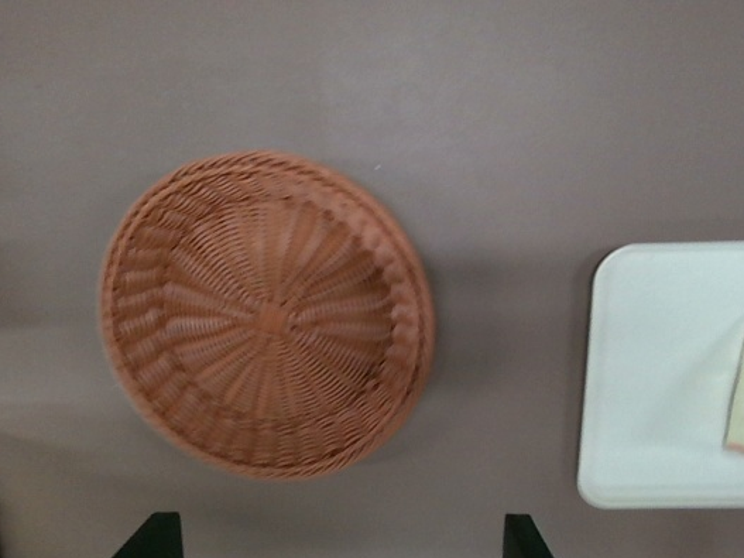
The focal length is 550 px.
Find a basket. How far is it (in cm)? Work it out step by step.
Pixel: (268, 314)
Endpoints: (100, 315), (432, 315)
Size in the image = 432 - 100 = 332 px
Real size ~ 28.7 cm
Distance from the camera = focal length * real size / size in the image = 550 * 28.7 / 332 = 47.5 cm
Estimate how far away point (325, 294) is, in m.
0.501
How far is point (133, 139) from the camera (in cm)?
48.2
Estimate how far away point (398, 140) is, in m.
0.470
